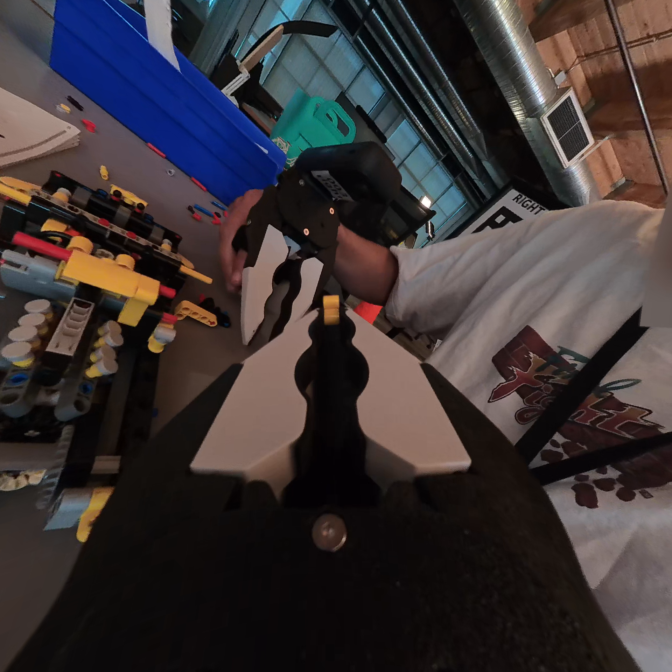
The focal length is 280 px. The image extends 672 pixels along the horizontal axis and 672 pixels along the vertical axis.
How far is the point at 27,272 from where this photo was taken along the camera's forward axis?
12.2 centimetres

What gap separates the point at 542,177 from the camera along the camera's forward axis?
14.800 feet

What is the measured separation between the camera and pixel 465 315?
0.374 meters

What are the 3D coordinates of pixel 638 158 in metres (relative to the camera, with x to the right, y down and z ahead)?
(3.608, -2.114, 3.362)

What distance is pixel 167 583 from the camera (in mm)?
44

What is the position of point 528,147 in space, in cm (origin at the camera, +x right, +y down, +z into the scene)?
(302.1, -296.6, 442.8)

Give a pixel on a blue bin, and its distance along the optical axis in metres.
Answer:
(163, 98), 0.363 metres

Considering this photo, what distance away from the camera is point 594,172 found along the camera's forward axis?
370.0 cm

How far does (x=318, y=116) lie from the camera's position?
1138 millimetres

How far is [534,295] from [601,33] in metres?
4.544

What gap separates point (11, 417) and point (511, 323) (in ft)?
1.271

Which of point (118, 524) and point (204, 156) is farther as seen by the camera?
point (204, 156)

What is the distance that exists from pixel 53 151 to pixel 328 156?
0.788ft

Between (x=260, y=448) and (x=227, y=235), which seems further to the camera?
(x=227, y=235)

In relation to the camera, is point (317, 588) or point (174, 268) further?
point (174, 268)

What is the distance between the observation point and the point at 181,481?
0.201 feet

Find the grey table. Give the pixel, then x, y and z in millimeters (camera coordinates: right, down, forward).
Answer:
(203, 349), at (-102, 10, 219)

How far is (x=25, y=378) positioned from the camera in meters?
0.106
